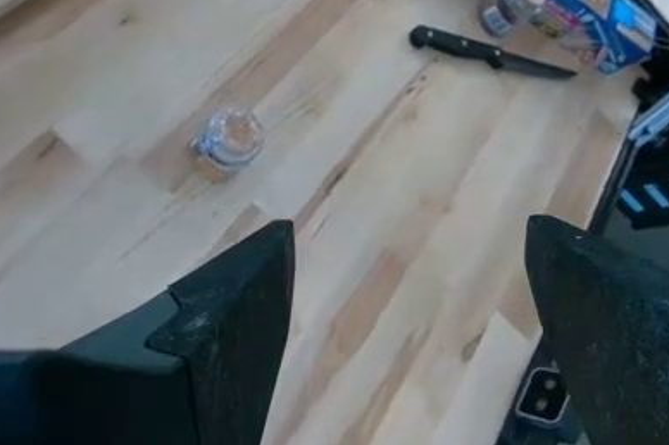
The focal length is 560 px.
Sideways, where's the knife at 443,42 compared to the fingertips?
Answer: Estimate: 7.3 cm right.
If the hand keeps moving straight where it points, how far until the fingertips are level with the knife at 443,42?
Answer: Around 43.0 cm forward.
